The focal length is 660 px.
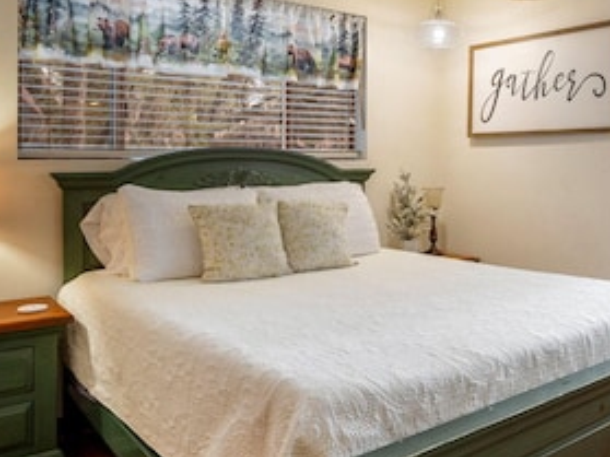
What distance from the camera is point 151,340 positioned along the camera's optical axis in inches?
95.3

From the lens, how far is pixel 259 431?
174 centimetres

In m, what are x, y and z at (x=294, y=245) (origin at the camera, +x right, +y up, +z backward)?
(-0.03, -0.08, -3.28)

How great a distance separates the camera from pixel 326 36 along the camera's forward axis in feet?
13.5

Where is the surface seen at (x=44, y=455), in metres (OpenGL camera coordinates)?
(-0.99, -0.89, -3.06)

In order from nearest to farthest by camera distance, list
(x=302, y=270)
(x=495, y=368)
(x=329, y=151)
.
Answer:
(x=495, y=368)
(x=302, y=270)
(x=329, y=151)

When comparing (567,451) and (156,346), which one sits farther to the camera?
(156,346)

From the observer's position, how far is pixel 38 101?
3.46 meters

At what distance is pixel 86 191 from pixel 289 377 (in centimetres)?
206

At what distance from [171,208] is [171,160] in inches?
15.6

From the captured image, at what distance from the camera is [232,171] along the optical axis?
12.3 ft

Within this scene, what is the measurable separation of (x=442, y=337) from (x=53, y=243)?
86.0 inches

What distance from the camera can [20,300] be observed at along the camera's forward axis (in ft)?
11.1

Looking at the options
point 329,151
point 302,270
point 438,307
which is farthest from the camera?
point 329,151

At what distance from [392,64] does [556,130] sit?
1237 millimetres

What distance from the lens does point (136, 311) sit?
266 centimetres

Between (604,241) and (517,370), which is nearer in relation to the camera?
(517,370)

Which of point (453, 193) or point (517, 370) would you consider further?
point (453, 193)

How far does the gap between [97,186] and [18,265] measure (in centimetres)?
48

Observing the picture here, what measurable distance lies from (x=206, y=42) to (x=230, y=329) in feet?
6.71

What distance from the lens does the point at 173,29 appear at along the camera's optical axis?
3680 mm

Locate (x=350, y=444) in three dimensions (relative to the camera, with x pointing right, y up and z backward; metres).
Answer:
(0.12, -0.49, -1.60)

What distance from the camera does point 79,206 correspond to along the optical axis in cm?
346
